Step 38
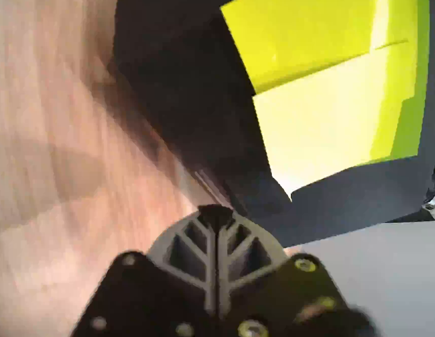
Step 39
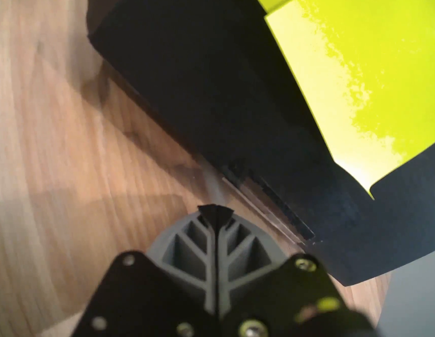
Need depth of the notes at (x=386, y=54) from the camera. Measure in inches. 2.5
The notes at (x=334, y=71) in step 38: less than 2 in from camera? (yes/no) No.
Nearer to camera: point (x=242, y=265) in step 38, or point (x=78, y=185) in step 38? point (x=242, y=265) in step 38
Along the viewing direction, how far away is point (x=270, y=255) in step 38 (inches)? 3.3
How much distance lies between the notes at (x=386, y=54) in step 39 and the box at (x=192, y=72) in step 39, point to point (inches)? 2.4
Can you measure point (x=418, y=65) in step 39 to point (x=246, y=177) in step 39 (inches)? 3.0
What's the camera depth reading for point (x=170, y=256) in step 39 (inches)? 3.5
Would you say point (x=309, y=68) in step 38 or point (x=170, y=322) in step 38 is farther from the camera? point (x=309, y=68) in step 38
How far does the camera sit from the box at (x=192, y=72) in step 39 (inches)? 3.1
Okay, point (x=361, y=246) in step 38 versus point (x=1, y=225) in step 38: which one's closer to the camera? point (x=1, y=225) in step 38
